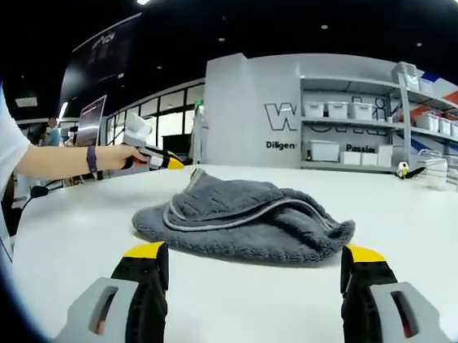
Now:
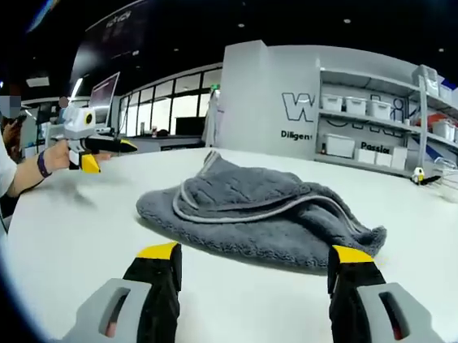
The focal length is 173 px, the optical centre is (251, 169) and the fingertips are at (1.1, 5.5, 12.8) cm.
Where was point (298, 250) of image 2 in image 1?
[271, 247]
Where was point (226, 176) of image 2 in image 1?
[208, 189]
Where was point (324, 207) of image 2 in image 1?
[298, 209]
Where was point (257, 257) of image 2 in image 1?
[236, 255]
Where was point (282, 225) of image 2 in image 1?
[260, 228]
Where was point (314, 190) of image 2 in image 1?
[288, 195]
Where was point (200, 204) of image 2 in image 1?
[187, 216]
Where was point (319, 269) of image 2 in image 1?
[291, 262]
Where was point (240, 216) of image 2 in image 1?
[222, 223]
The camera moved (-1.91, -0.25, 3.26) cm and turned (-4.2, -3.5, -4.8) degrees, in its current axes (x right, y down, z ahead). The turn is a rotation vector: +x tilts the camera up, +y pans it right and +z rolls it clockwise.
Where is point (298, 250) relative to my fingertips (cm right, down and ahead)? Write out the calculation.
In image 1: (271, 247)
Lens distortion: too large to triangulate
Depth by eye ≈ 15.5 cm
Right of the camera ≈ 4.7 cm
Down from the camera ≈ 8.2 cm
Offset = (right, down, depth) - fingertips = (4.7, 8.2, 15.5) - (1.1, 5.5, 12.8) = (3.6, 2.7, 2.7) cm
Between the fingers? no
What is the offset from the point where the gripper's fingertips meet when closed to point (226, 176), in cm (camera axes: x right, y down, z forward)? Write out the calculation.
In image 1: (208, 189)
Lens distortion: small
Without the rotation = (208, 189) rotated by (4.2, 3.5, 4.8) degrees = (218, 173)
Shift in x = 218 - 226 = -8 px, too small to triangulate
Depth by eye ≈ 25.9 cm
Right of the camera = (x - centre x) × depth / focal length = (226 - 251) × 25.9 / 173 = -3.7 cm
Down from the camera = (y - centre y) × depth / focal length = (176 - 169) × 25.9 / 173 = 1.0 cm
Offset = (right, down, depth) - fingertips = (-3.7, 1.0, 25.9) - (1.1, 5.5, 12.8) = (-4.8, -4.5, 13.1) cm
Between the fingers? no
